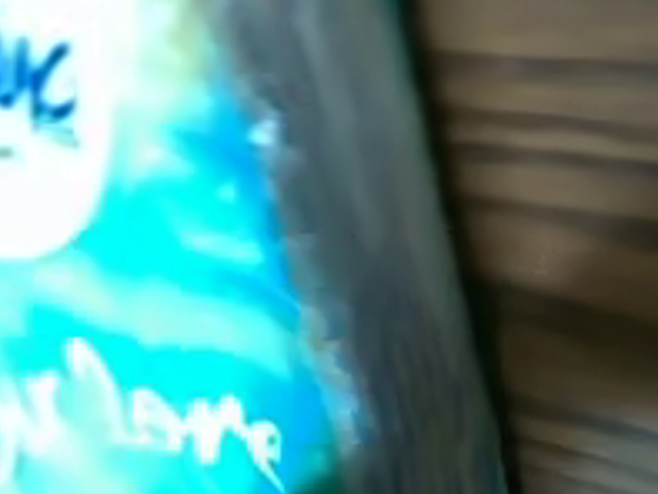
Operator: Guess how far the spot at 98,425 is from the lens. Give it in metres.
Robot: 0.10 metres, roughly.
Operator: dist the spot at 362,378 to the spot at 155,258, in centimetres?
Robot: Best guess: 2 centimetres.
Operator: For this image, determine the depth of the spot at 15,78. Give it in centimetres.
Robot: About 9 centimetres from the camera.
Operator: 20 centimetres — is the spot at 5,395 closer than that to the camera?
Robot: yes
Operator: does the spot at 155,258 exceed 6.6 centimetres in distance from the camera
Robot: yes
